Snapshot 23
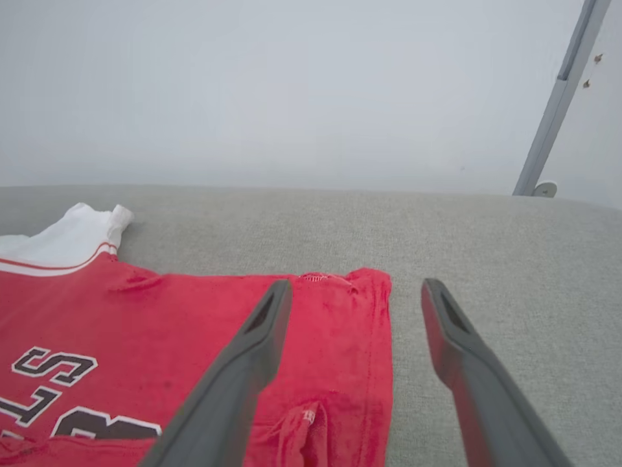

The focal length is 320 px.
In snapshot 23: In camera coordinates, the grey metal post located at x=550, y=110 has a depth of 0.481 m.
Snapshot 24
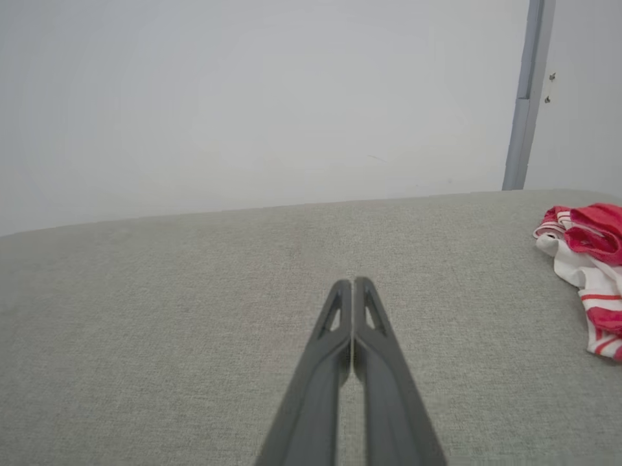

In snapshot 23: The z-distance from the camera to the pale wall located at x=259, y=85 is 0.506 m.
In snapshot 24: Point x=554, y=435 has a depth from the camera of 0.157 m.
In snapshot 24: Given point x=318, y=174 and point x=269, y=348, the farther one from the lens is point x=318, y=174.
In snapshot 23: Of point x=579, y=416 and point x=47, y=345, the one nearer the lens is point x=579, y=416.
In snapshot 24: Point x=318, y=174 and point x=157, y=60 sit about 0.329 m from each other.
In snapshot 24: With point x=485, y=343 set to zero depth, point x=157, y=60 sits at 0.350 m.
